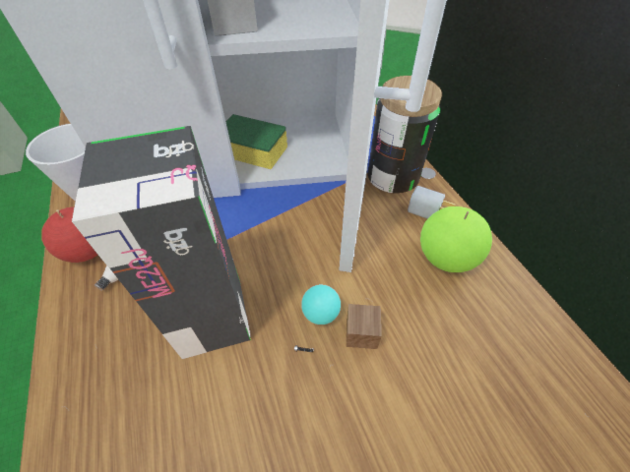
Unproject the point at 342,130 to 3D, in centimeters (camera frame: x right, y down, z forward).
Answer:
(4.1, -16.1, 54.9)

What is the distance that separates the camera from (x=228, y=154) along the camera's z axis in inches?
17.22

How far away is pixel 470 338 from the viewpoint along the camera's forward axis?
1.191ft

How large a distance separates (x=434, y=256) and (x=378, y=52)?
0.23 meters

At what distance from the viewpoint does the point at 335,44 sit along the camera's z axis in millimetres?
367

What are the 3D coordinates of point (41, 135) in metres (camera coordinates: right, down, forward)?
(-0.347, -0.128, 0.458)

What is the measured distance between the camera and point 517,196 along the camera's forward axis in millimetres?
741

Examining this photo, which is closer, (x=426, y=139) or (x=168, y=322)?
(x=168, y=322)

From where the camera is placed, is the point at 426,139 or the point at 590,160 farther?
the point at 590,160

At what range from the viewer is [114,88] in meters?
0.36

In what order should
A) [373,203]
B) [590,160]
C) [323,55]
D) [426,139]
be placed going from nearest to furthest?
[426,139] → [373,203] → [323,55] → [590,160]

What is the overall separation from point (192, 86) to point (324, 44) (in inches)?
5.53

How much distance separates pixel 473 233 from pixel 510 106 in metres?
0.46

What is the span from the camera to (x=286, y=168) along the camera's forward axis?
20.20 inches

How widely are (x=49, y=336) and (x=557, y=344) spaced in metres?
0.51

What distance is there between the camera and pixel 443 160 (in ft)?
3.08

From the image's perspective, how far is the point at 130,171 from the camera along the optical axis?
21.9 centimetres
